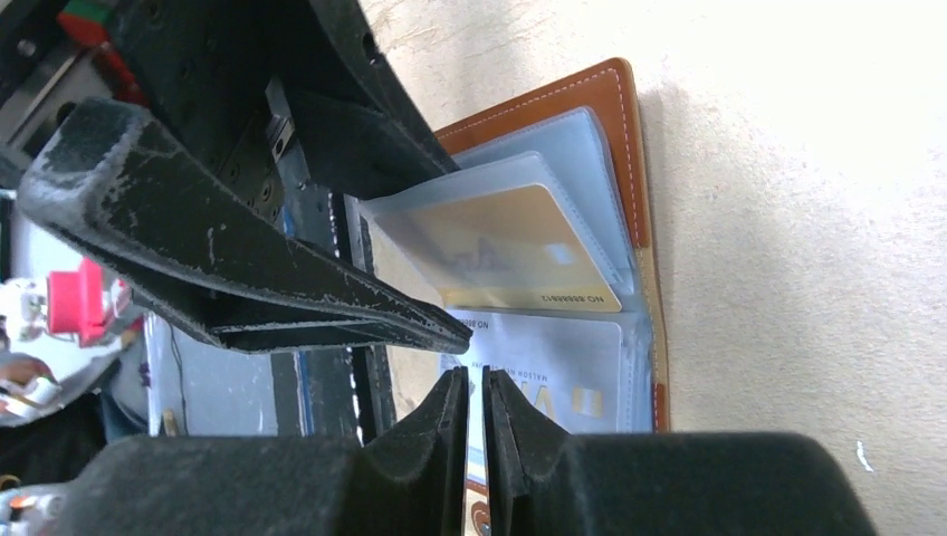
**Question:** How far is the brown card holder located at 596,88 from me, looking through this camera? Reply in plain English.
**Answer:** The scene depth at the brown card holder located at 596,88 is 149 millimetres.

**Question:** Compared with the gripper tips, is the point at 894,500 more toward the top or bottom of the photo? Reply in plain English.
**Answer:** The point at 894,500 is closer to the bottom edge than the gripper tips.

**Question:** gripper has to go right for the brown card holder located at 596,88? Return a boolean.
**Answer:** true

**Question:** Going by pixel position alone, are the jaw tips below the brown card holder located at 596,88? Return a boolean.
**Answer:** True.

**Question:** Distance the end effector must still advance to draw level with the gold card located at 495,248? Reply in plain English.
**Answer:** Along the gripper's pointing direction, the gold card located at 495,248 lies ahead of the fingertips by 42 millimetres.

